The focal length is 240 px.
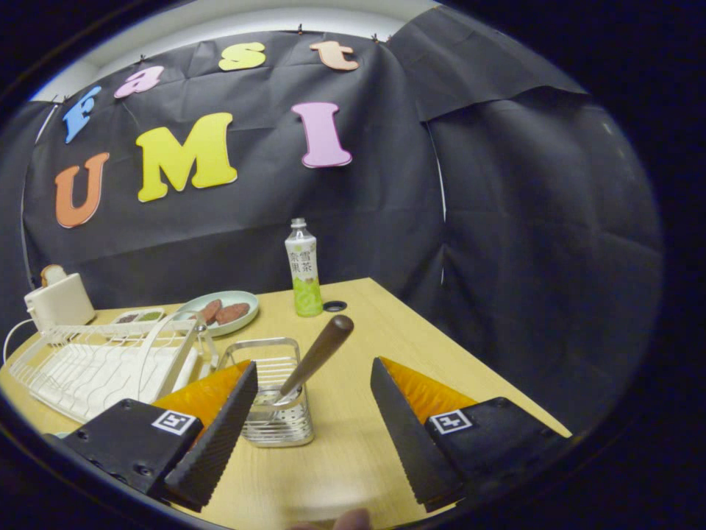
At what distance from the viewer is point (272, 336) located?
0.379 m

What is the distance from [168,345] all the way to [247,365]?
35.0 centimetres

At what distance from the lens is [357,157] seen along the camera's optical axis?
725 mm

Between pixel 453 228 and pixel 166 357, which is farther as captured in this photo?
pixel 453 228

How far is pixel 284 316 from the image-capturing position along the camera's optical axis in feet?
1.495

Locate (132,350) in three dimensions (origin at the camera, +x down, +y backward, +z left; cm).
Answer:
(18.2, -25.8, 39.5)

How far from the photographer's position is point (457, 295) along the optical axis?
828 mm

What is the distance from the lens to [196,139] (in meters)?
0.537

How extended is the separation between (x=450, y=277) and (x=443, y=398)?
0.837m

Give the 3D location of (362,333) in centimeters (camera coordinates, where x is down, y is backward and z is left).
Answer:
(12.9, -38.2, -1.8)

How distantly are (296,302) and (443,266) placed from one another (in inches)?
25.36

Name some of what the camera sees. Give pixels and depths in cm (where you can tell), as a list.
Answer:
- white wire dish rack (103, 365)
- small tray (136, 316): 40.7 cm
- metal basket (275, 401)
- wooden bench (354, 442): 16.3 cm
- spoon (309, 361)
- green-labelled bottle (303, 269): 43.1 cm

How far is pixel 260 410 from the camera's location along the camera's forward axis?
13.3cm

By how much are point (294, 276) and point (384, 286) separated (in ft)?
1.528

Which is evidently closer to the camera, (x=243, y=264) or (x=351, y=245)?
(x=243, y=264)

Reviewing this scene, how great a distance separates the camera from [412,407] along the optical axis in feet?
0.279

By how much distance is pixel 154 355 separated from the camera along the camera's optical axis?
0.866 feet
